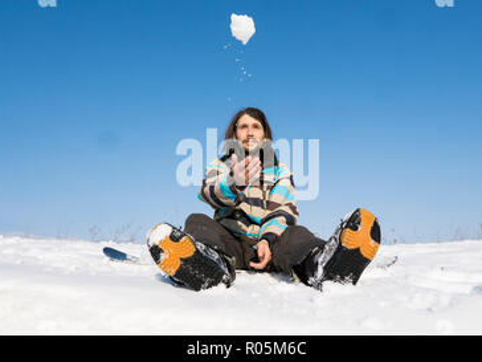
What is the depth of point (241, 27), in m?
3.81
